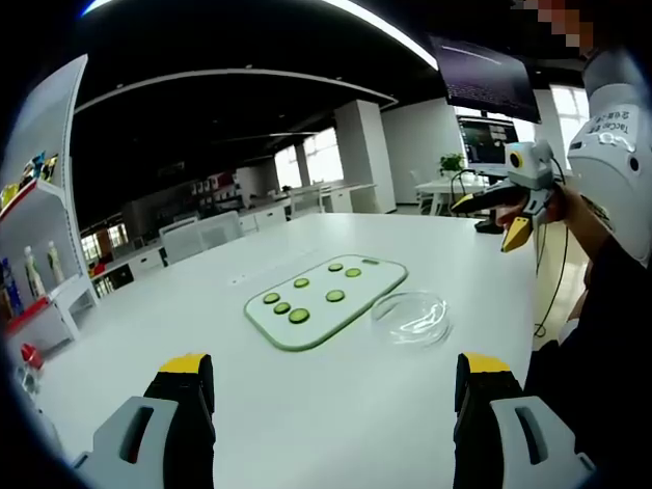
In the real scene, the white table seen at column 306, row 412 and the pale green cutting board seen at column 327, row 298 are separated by 206 mm, point to point.
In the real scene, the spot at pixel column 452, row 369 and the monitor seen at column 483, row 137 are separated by 941 mm, point to point.
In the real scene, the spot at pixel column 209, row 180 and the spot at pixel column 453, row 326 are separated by 5828 mm, point to point.
